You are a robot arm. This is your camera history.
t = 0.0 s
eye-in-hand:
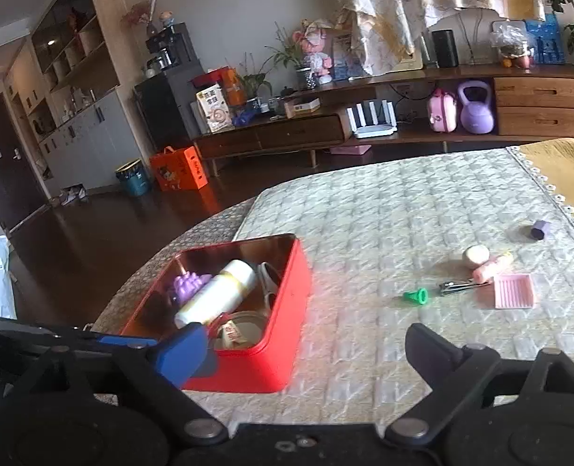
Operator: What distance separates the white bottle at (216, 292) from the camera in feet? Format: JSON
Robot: {"estimate_ft": 1.3}
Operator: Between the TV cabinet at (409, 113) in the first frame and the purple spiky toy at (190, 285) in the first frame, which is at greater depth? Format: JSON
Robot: {"estimate": "TV cabinet"}
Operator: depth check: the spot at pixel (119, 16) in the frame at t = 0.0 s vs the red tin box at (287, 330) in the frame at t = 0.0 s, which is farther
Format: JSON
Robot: {"estimate": "spot at pixel (119, 16) in the frame at t = 0.0 s"}
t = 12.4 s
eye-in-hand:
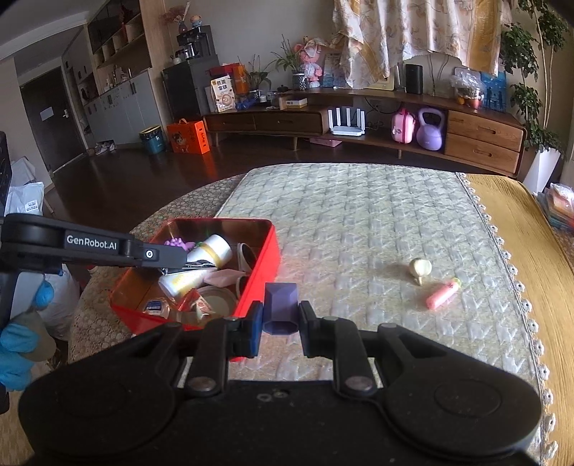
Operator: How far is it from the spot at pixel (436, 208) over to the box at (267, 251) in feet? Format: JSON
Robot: {"estimate_ft": 1.1}
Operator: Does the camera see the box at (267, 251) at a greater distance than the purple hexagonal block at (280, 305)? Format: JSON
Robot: {"estimate": true}
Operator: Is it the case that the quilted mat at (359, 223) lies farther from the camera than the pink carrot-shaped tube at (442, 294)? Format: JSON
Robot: {"estimate": true}
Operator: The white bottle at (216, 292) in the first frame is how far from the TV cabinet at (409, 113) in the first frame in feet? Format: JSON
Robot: {"estimate_ft": 6.2}
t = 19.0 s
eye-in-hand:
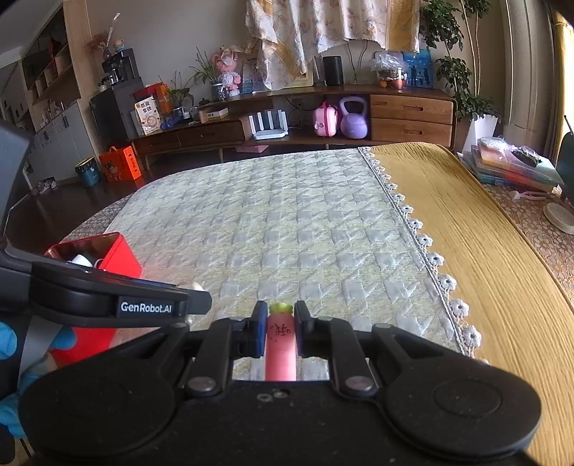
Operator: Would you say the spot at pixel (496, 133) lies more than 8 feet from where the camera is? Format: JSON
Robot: {"estimate": false}
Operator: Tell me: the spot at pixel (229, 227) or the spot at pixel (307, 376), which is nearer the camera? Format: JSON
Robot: {"estimate": "spot at pixel (307, 376)"}
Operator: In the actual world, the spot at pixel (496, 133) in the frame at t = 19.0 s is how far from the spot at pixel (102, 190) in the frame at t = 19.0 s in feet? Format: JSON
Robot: {"estimate_ft": 10.7}
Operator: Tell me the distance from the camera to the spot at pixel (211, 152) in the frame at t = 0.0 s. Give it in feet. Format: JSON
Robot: {"estimate_ft": 8.1}
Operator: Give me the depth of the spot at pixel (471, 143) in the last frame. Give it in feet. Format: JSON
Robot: {"estimate_ft": 4.0}
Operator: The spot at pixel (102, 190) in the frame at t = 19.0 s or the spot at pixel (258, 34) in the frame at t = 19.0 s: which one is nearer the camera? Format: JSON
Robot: {"estimate": "spot at pixel (258, 34) in the frame at t = 19.0 s"}
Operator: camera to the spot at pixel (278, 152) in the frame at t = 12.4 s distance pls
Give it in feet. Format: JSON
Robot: {"estimate_ft": 6.6}
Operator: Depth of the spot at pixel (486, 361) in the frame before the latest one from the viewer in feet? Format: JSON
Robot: {"estimate_ft": 0.7}
